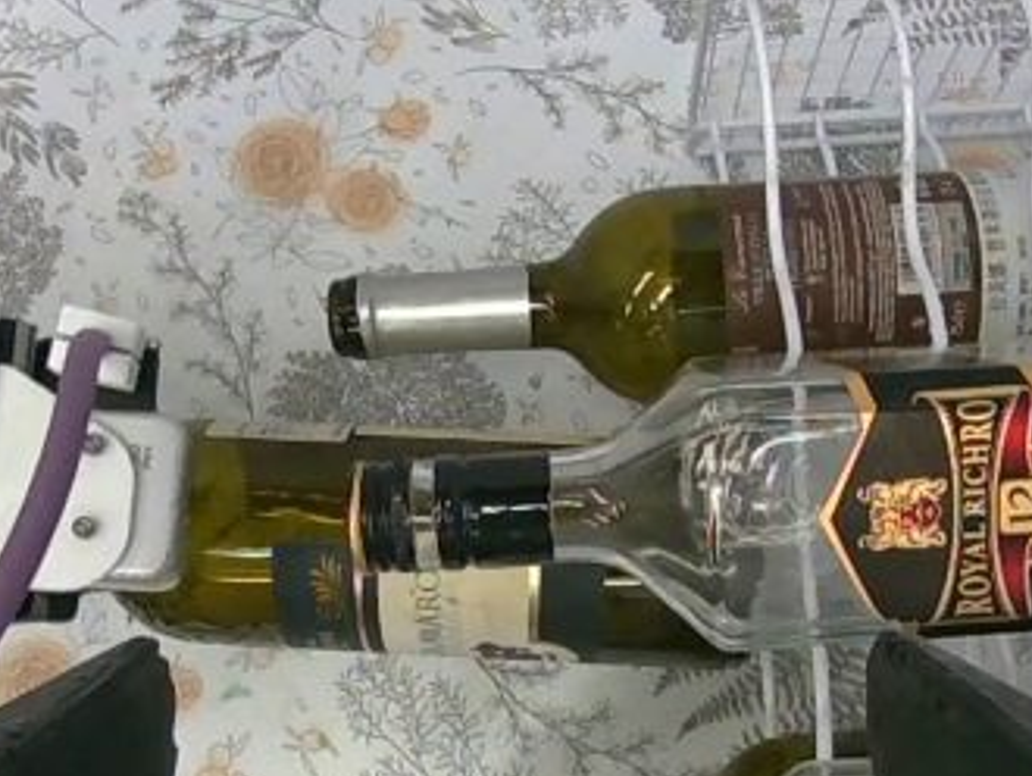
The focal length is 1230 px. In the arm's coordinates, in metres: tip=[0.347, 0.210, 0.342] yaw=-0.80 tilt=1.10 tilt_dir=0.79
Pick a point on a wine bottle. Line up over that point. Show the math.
Wine bottle: pixel (270, 574)
Where the gripper would land: (566, 758)
Error right in the image ≈ -0.083 m
Error up in the image ≈ 0.048 m
Image right, in the arm's axes = (cos(yaw), sin(yaw)) = (cos(-0.80), sin(-0.80)) = (0.697, -0.717)
Image up, in the arm's axes = (-sin(yaw), cos(yaw)) = (0.717, 0.697)
Move = error right × image right + error up × image up = -0.083 × (0.697, -0.717) + 0.048 × (0.717, 0.697) = (-0.023, 0.093) m
Goal = tip + move = (0.347, 0.210) + (-0.023, 0.093) = (0.324, 0.303) m
Distance to move = √((-0.023)² + 0.093²) = 0.096 m
Already lined up (within 0.02 m)? 0.096 ≥ 0.02, so no
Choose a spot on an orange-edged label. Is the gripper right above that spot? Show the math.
Orange-edged label: pixel (986, 495)
Where the gripper would land: (566, 758)
Error right in the image ≈ 0.099 m
Error up in the image ≈ 0.050 m
Image right, in the arm's axes = (cos(yaw), sin(yaw)) = (cos(-0.80), sin(-0.80)) = (0.697, -0.717)
Image up, in the arm's axes = (-sin(yaw), cos(yaw)) = (0.717, 0.697)
Move = error right × image right + error up × image up = 0.099 × (0.697, -0.717) + 0.050 × (0.717, 0.697) = (0.105, -0.036) m
Goal = tip + move = (0.347, 0.210) + (0.105, -0.036) = (0.452, 0.174) m
Distance to move = √(0.105² + (-0.036)²) = 0.111 m
Lined up (within 0.02 m)? 0.111 ≥ 0.02, so no
